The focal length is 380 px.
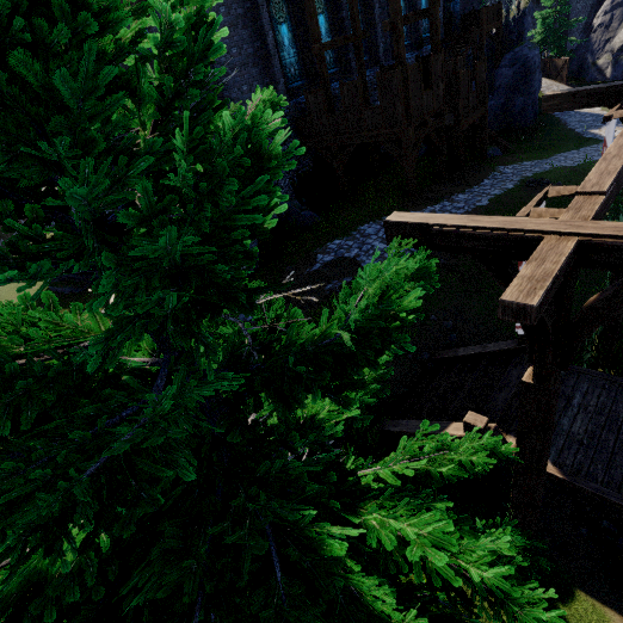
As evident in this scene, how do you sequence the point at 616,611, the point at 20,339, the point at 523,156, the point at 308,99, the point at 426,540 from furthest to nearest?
the point at 523,156 > the point at 308,99 > the point at 616,611 > the point at 426,540 > the point at 20,339

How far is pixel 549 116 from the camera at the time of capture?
113 ft

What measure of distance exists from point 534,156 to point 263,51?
17.9 meters

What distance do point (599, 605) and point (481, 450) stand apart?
4.87 metres

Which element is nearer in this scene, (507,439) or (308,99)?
(507,439)

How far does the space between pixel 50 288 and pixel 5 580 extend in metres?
34.0

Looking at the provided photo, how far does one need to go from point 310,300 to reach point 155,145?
1226 cm

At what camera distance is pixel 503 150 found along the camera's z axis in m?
27.9

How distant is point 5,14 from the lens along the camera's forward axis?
4.30ft

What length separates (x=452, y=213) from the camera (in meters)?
16.2

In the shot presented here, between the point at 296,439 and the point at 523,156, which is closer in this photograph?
the point at 296,439

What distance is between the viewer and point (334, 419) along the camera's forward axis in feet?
16.2

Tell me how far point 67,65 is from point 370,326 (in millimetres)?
1921

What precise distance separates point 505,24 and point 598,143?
12.4 meters

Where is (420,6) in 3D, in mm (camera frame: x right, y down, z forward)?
(7093, -20063, 26015)

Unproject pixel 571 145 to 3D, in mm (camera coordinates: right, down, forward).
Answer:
(17310, -11126, 27120)

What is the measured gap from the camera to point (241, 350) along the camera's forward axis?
3.00 metres

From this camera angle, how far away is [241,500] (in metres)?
2.33

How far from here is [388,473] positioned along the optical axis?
4175 mm

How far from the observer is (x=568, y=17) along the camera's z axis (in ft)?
162

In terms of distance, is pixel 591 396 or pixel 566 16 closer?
pixel 591 396

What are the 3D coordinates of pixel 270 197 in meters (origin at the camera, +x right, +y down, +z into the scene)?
(-0.22, -0.57, 1.93)

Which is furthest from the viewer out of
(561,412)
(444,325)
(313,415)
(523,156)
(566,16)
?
(566,16)
